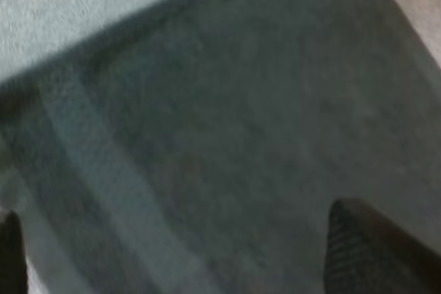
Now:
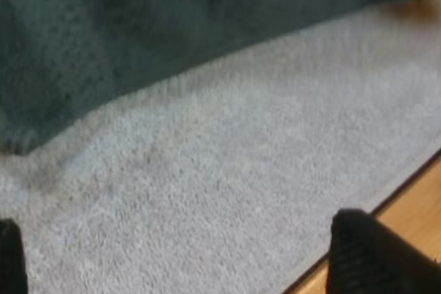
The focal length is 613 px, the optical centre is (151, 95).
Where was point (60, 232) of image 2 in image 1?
out of view
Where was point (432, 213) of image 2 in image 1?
out of view
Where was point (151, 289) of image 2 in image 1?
out of view
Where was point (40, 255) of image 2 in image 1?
out of view
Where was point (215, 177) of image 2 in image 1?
out of view
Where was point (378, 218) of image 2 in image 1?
out of view
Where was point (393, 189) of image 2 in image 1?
out of view
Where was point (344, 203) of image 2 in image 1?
out of view
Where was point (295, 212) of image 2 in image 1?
out of view
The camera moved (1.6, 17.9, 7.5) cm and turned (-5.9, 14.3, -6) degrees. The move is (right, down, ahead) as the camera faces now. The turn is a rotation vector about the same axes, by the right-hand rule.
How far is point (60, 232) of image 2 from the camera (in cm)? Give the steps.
Same point in image 1: out of view, so can't triangulate
Depth ≈ 25.0 cm
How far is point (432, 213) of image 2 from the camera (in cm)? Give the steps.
Same point in image 1: out of view, so can't triangulate
Depth ≈ 36.2 cm
